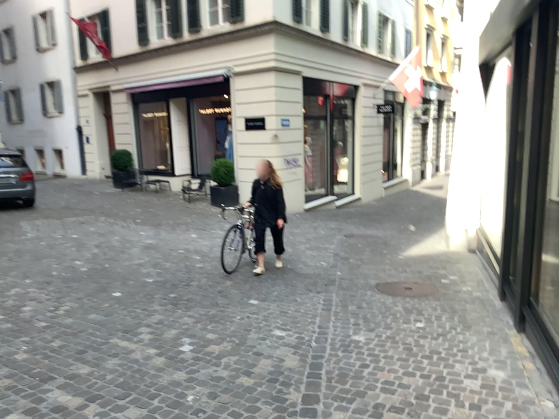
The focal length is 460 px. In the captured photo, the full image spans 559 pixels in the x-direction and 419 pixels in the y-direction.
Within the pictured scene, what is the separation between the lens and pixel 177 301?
193 inches

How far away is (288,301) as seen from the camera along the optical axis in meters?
5.00

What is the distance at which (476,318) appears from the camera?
4203mm

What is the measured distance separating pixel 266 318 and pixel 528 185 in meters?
2.56

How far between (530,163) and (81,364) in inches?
148

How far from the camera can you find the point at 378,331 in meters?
4.02

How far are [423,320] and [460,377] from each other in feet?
3.77

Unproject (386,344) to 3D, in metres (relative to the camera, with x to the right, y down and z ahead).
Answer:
(0.90, 1.09, 3.72)

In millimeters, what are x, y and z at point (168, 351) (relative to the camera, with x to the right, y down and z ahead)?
(-830, 1104, 3598)

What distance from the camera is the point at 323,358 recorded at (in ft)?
11.6

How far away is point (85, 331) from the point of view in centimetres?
395

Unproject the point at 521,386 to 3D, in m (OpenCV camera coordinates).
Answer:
(1.57, 1.13, 2.94)

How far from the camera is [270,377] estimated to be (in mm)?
3189

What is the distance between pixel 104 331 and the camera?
3.97 meters

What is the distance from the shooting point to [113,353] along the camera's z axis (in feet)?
11.6
